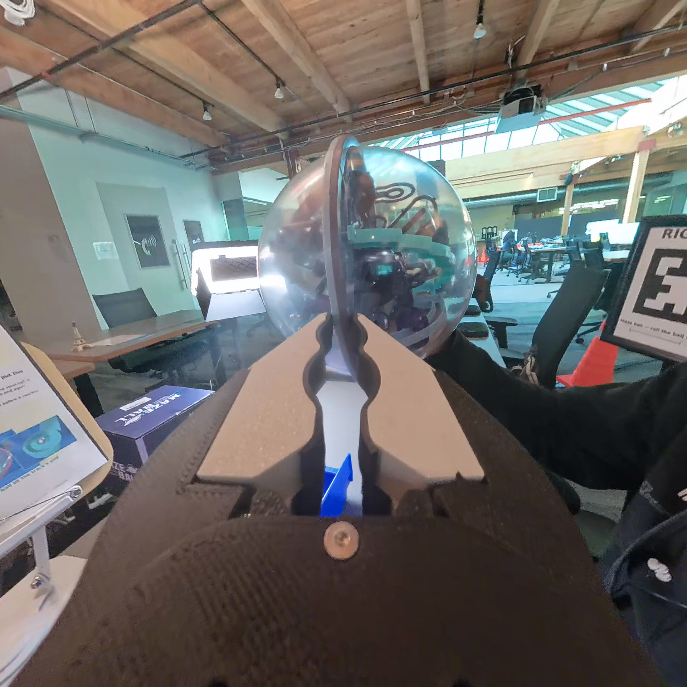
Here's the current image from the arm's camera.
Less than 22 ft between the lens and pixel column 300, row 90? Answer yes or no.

yes

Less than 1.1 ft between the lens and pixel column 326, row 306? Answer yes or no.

yes

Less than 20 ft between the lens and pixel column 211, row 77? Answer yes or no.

yes

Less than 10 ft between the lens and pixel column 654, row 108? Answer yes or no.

no

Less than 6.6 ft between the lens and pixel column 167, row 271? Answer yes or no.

no

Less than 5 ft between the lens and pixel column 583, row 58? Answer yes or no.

no

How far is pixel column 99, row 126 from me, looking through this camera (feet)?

13.3 ft

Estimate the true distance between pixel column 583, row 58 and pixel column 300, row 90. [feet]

12.4 ft

